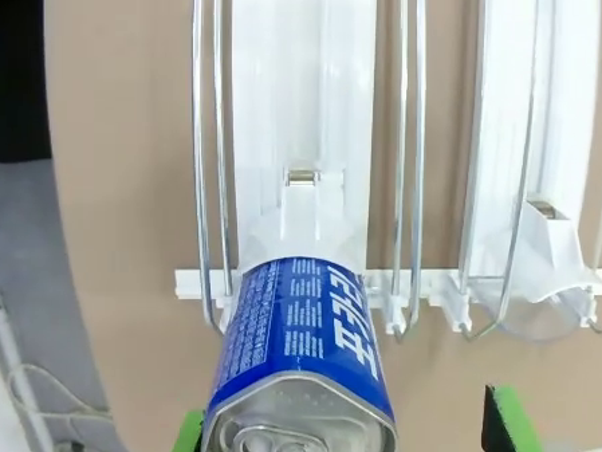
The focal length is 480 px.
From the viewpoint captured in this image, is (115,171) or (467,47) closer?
(467,47)

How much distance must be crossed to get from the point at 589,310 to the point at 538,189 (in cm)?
7.0

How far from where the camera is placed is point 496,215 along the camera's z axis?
23.4 cm

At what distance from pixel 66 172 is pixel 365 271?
0.555ft

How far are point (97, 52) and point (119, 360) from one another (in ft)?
0.584

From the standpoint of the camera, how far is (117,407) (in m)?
0.290

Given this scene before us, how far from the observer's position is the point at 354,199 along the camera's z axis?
0.770 ft

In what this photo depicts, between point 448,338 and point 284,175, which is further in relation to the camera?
point 448,338

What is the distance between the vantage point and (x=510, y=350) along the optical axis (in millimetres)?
270

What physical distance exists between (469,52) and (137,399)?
27.8 centimetres

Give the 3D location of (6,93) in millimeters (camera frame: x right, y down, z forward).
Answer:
(-491, -230, 687)

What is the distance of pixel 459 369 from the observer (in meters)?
0.274

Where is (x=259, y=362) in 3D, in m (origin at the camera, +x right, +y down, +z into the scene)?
(-0.011, 0.034, 0.119)

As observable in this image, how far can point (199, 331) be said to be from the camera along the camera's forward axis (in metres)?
0.269

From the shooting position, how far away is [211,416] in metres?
0.114

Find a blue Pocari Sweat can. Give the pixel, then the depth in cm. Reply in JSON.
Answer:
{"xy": [305, 373], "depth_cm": 11.2}

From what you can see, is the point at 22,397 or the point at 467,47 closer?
the point at 467,47

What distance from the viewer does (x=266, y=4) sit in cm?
20.9
